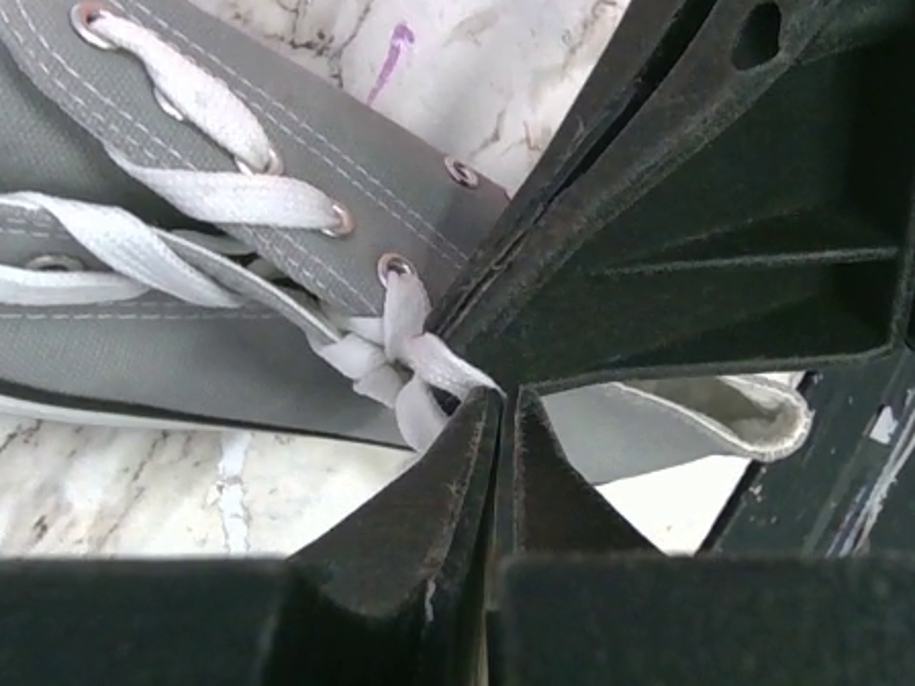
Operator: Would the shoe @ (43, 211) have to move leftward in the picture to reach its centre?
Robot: No
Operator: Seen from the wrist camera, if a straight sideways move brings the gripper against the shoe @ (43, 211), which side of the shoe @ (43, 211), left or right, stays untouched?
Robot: Left
